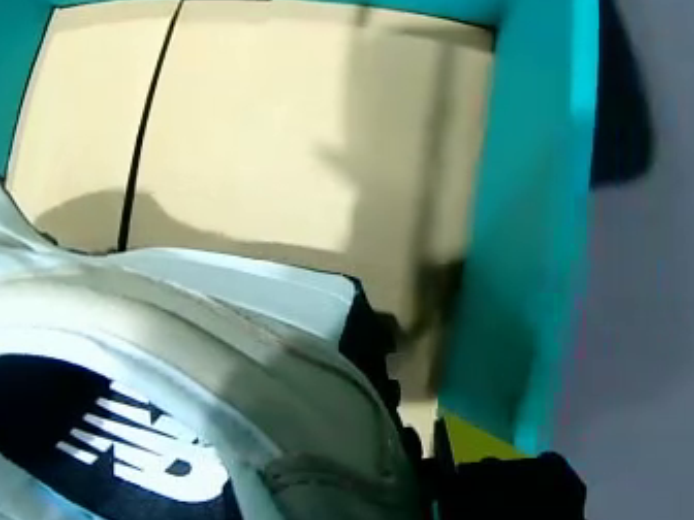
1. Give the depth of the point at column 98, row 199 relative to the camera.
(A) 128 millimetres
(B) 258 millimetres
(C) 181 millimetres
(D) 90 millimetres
(B)
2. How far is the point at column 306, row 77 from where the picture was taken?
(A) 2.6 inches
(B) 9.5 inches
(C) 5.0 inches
(B)
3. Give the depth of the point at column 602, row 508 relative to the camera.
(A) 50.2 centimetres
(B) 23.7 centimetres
(B)
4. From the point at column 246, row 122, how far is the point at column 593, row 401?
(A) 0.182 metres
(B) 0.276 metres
(B)
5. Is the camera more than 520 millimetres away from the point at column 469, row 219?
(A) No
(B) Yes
(A)
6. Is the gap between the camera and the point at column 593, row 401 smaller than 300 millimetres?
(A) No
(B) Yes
(B)
